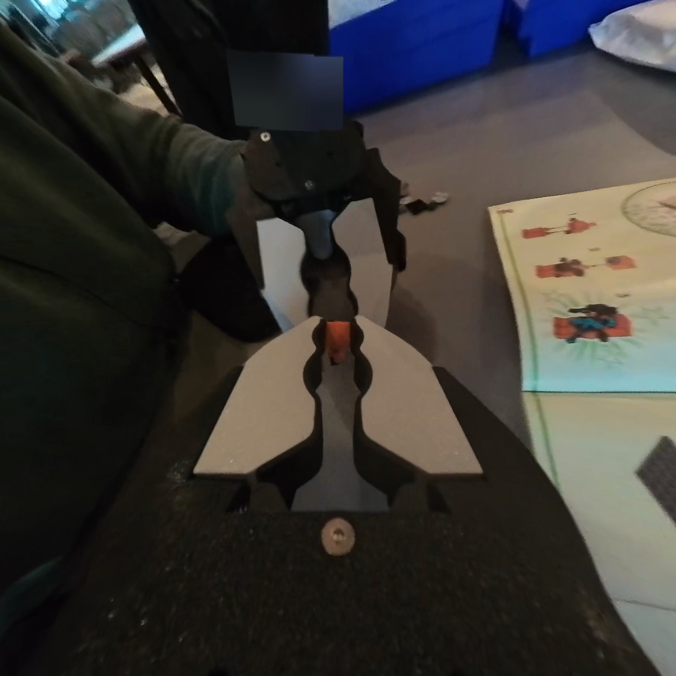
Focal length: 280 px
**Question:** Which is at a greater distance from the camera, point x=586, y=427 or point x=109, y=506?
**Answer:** I think point x=109, y=506.

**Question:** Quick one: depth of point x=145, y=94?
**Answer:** Somewhere near 381.4 cm.

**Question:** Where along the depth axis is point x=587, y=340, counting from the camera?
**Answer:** It's roughly 17.1 cm from the lens.

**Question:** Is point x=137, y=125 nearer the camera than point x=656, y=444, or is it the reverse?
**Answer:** Going with point x=656, y=444.

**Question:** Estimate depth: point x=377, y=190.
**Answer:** The camera is 16.2 cm from point x=377, y=190.

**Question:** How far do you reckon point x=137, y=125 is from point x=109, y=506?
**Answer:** approx 37.0 cm

